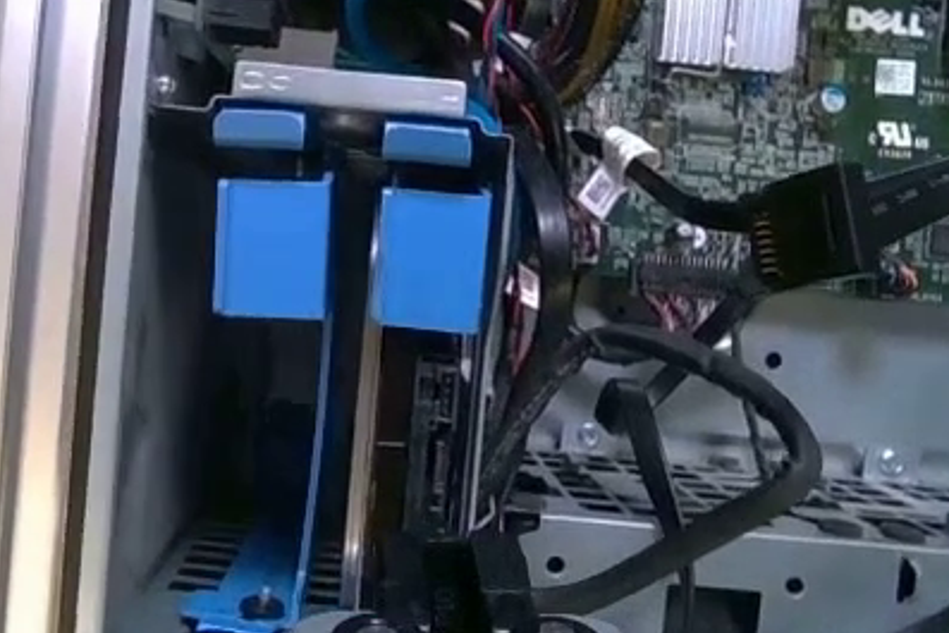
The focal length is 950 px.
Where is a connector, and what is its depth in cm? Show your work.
Location: (811, 220)
Endpoints: (800, 173), (821, 281)
Span in pixels = sqrt((821 - 800)^2 + (281 - 173)^2) = 110 px
Actual span: about 1.4 cm
Distance = focal length * actual span / span in pixels = 950 * 1.4 / 110 = 12.1 cm
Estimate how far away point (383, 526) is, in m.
0.185
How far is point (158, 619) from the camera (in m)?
0.203
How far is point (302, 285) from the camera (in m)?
0.178
